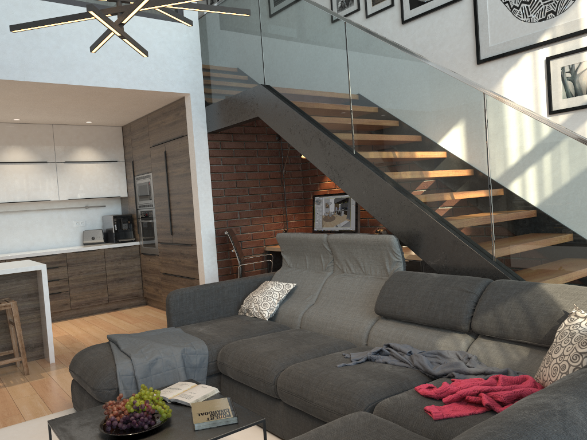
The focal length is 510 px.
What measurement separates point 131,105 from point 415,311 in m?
4.06

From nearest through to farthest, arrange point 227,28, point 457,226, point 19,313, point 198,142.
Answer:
point 457,226, point 19,313, point 227,28, point 198,142

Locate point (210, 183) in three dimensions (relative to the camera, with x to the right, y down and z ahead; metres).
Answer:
(-0.87, -0.38, 5.28)

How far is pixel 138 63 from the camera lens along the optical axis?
191 inches

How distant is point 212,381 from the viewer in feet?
10.2

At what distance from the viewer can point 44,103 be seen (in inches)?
202

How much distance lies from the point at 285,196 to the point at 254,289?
76.0 inches

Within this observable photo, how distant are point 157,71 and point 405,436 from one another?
4.24 m

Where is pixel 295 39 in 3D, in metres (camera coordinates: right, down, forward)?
(0.02, -1.44, 4.06)

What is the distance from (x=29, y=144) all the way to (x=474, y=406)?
19.5 ft

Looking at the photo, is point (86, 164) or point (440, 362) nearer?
point (440, 362)

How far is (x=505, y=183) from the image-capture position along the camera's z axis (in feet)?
8.97

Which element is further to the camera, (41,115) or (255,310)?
(41,115)

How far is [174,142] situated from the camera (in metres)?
5.55

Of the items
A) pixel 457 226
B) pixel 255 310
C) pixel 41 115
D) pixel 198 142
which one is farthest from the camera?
pixel 41 115

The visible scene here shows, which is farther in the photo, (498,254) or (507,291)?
(498,254)

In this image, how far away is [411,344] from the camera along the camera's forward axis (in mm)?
2722

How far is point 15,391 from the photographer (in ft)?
12.2

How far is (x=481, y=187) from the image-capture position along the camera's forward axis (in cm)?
285

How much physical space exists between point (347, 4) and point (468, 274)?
340 centimetres

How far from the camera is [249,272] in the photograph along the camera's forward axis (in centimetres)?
556

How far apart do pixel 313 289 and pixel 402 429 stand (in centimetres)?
189

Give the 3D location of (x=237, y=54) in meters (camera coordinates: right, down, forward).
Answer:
(-0.52, -1.55, 4.76)
